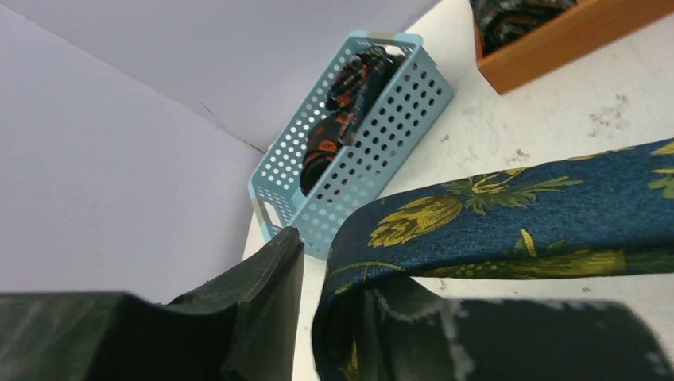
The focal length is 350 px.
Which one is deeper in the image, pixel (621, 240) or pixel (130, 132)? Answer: Pixel (130, 132)
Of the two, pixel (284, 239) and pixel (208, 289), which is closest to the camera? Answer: Pixel (208, 289)
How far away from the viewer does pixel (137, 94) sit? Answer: 0.687 m
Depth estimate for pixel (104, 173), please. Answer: 0.588 m
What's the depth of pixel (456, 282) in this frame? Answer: 0.299 m
